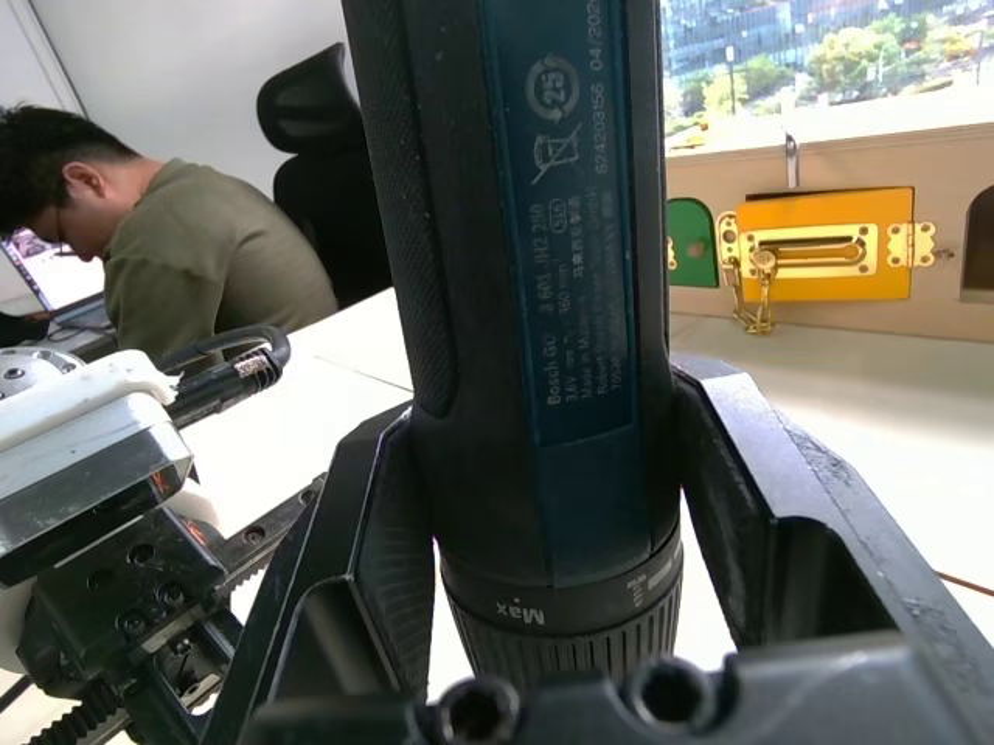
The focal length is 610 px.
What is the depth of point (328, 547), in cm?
6.3
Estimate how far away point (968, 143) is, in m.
0.252
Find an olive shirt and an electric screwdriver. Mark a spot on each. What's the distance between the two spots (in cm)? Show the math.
Olive shirt: at (205, 259), depth ≈ 84.7 cm
Electric screwdriver: at (513, 112), depth ≈ 6.0 cm
Difference in the image plane ≈ 43.5 cm
Depth difference = 84.7 − 6.0 = 78.7 cm
Distance = √(difference in the image plane² + depth difference²) = √(43.5² + 78.7²) = 89.9 cm
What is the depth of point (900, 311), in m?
0.295
